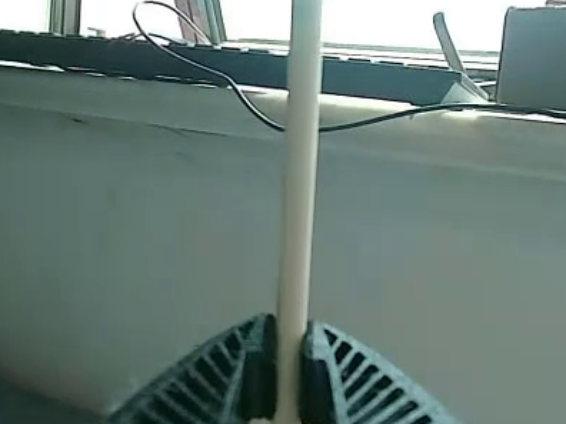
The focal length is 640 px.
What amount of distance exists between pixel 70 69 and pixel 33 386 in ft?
0.931

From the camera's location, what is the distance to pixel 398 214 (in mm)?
393

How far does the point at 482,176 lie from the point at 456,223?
1.25 inches

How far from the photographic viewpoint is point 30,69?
50.0cm

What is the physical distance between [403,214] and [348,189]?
4.1 centimetres

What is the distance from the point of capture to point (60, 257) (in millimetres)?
554

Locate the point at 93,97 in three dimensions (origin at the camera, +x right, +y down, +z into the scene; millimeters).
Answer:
(-135, -82, 473)

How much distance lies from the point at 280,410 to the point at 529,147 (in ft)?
0.796

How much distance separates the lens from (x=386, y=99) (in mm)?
376

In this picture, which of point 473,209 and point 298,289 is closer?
point 298,289

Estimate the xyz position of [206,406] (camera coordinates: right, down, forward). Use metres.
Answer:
(-0.012, 0.031, 0.102)

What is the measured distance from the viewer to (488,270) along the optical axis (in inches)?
14.47

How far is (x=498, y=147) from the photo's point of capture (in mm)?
329

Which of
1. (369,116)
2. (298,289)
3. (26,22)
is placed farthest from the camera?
(26,22)

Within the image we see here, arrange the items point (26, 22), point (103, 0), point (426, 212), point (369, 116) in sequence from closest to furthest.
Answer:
point (369, 116), point (426, 212), point (26, 22), point (103, 0)

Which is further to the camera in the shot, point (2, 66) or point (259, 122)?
point (2, 66)

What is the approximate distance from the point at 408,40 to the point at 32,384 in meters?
0.559

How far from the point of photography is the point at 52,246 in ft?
1.830

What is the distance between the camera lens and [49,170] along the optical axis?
1.802ft

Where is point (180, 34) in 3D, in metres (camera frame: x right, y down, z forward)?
(-0.140, -0.244, 0.899)

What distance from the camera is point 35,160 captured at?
0.557 metres

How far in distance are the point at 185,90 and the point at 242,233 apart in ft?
0.346

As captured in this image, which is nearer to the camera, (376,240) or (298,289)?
(298,289)
